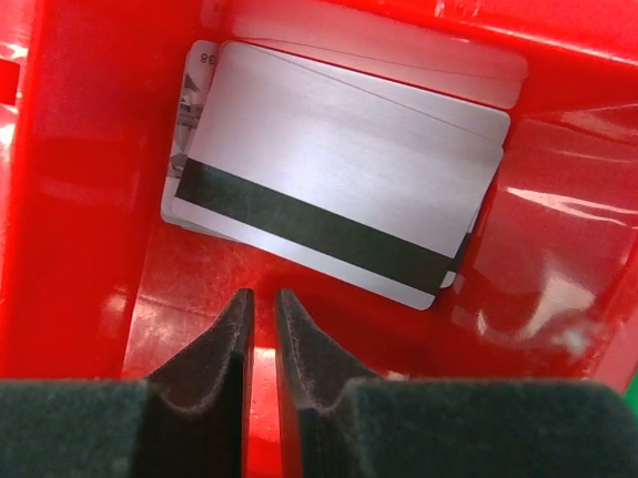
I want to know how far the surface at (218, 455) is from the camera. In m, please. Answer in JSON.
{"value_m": 0.060}

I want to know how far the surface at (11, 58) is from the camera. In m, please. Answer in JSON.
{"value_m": 0.077}

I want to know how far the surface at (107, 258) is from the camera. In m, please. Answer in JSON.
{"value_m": 0.127}

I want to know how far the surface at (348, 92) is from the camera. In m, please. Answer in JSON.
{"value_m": 0.138}

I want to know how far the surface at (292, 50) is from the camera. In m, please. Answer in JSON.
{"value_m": 0.134}

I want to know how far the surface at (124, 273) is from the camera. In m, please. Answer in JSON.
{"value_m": 0.142}

